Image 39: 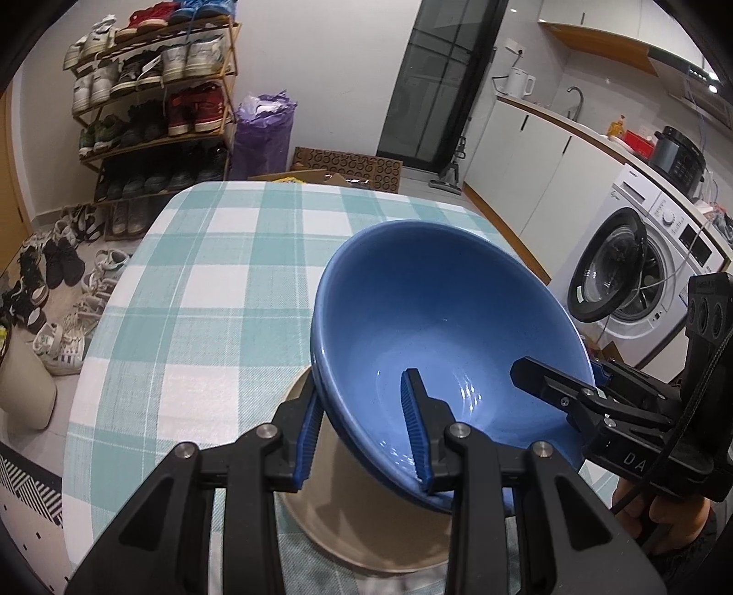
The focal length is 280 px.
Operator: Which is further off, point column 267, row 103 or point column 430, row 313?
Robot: Point column 267, row 103.
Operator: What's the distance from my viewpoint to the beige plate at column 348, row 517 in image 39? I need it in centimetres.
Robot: ~16.0 cm.
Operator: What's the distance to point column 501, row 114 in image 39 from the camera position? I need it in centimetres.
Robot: ~146.8 cm.
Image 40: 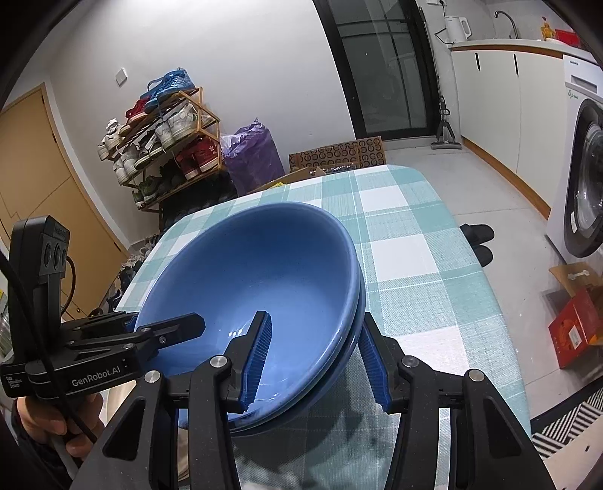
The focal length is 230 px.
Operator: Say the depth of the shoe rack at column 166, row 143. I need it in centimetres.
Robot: ~81.8 cm.
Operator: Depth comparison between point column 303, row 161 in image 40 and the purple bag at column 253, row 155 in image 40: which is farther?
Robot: Point column 303, row 161 in image 40.
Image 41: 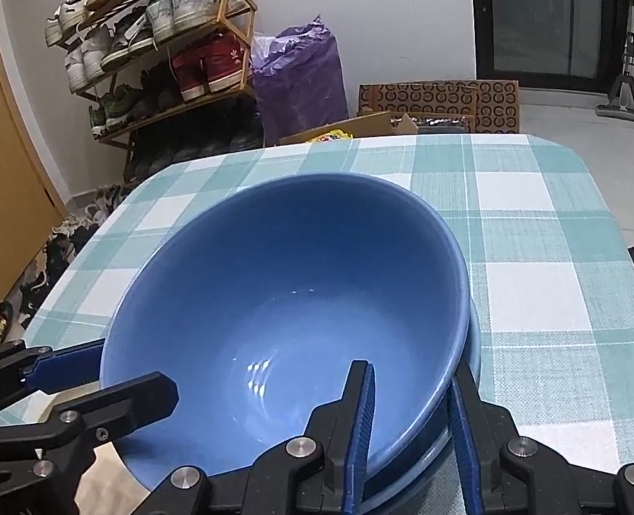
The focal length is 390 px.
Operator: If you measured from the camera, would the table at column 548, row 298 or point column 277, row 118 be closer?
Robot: The table at column 548, row 298.
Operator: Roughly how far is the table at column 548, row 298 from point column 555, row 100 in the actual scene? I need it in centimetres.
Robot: ~174.9 cm.
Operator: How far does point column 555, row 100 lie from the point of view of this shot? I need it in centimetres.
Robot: ~149.1 cm.
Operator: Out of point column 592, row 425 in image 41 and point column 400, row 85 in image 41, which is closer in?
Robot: Point column 592, row 425 in image 41.
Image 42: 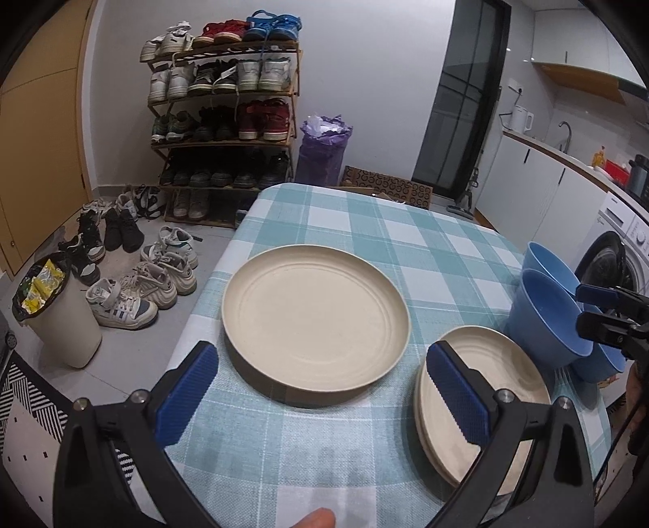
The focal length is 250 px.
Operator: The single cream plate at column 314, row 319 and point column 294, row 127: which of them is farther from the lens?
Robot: Point column 294, row 127.
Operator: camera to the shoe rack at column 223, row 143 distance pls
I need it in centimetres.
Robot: ~87.3 cm.
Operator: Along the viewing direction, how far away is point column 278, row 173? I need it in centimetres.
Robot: ~103.9 cm.
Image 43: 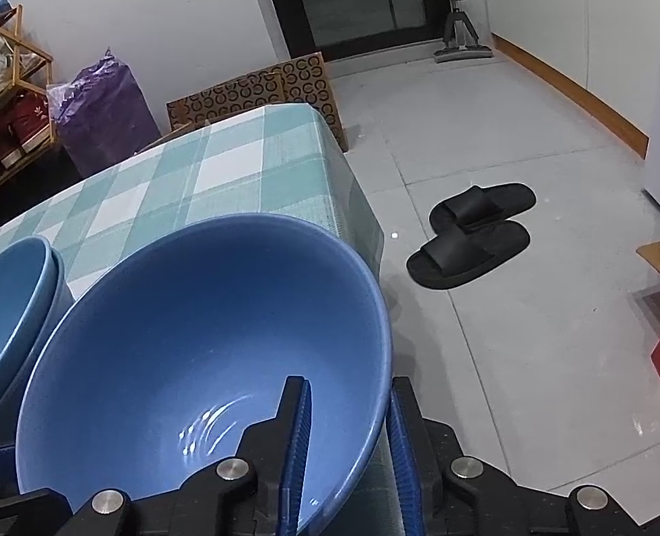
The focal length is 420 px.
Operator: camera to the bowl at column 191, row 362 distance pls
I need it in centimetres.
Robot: ~21.0 cm.
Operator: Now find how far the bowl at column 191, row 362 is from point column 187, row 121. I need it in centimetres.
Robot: ~112.4 cm.
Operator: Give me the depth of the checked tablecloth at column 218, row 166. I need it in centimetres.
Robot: ~44.0 cm.
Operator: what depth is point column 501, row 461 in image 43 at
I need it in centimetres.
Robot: ~55.0 cm.
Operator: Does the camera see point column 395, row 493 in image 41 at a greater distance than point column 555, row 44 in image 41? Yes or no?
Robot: No.
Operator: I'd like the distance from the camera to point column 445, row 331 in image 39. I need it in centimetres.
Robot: ~19.9 cm.
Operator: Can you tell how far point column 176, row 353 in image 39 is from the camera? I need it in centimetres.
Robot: ~22.9 cm.
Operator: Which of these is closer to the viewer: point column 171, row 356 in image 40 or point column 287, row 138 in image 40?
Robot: Point column 171, row 356 in image 40.
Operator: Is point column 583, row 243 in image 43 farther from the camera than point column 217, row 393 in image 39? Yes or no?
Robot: Yes.
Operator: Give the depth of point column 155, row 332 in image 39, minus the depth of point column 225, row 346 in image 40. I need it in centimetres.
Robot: 5.1 cm.
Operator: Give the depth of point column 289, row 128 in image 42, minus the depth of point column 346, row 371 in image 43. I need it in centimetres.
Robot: 73.7 cm.
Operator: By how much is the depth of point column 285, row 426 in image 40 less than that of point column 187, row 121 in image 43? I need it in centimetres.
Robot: 98.2 cm.
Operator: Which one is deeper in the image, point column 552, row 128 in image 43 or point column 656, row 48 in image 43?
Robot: Point column 552, row 128 in image 43.
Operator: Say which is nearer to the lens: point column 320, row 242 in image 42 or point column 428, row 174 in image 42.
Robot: Point column 320, row 242 in image 42.
